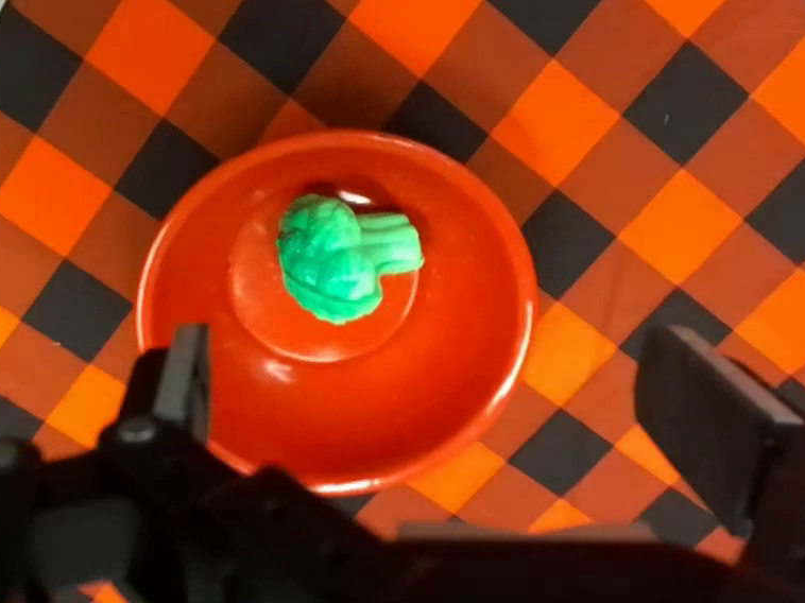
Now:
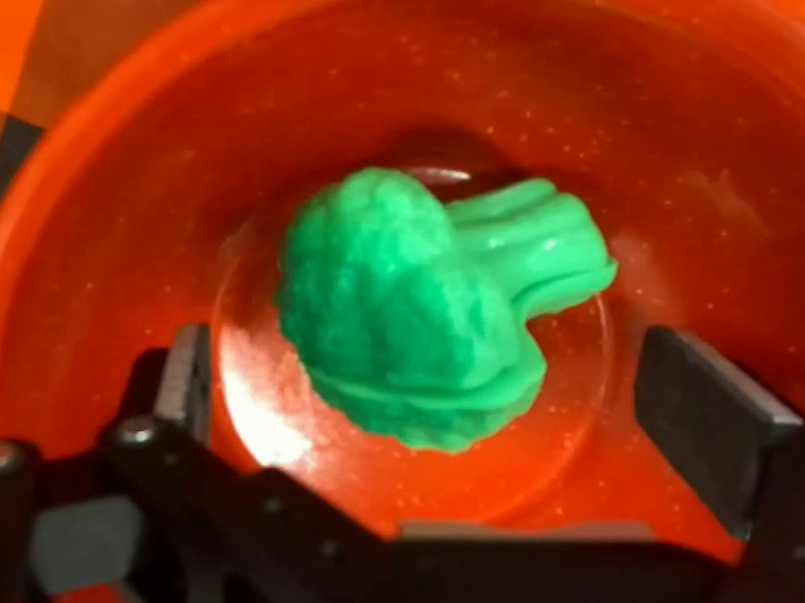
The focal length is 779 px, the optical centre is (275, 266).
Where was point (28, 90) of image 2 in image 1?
[175, 109]
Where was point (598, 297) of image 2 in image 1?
[413, 271]
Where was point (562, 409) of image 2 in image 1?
[388, 314]
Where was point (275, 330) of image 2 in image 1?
[274, 254]
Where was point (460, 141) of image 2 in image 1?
[374, 185]
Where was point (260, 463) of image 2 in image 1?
[244, 310]
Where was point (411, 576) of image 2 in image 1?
on the gripper
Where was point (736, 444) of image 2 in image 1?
on the gripper
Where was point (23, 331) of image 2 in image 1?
[179, 238]
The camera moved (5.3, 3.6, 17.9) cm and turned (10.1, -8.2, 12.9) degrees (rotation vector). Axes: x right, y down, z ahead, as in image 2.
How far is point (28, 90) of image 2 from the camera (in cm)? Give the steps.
Same point in image 1: (175, 109)
Lens distortion: small
With the camera's turn undone = (175, 109) rotated by (-10.1, 8.2, -12.9) degrees = (271, 261)
Shift in x = 271 - 28 = 243 px
Pixels from centre = 271 - 275 = -4 px
Depth = (focal length * move right - pixels from centre * move ahead) / shift = (779 * 5.3 - (-4) * 17.9) / 243 = (4128.7 - (-71.6)) / 243 = 4200.3 / 243 = 17.3 cm
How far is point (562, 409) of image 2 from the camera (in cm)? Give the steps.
Same point in image 1: (388, 314)
Lens distortion: small
With the camera's turn undone = (388, 314) rotated by (-10.1, 8.2, -12.9) degrees = (533, 416)
Shift in x = 533 - 562 = -29 px
Pixels from centre = 533 - 275 = 258 px
Depth = (focal length * move right - pixels from centre * move ahead) / shift = (779 * 5.3 - 258 * 17.9) / (-29) = (4128.7 - 4618.2) / (-29) = -489.5 / (-29) = 16.9 cm
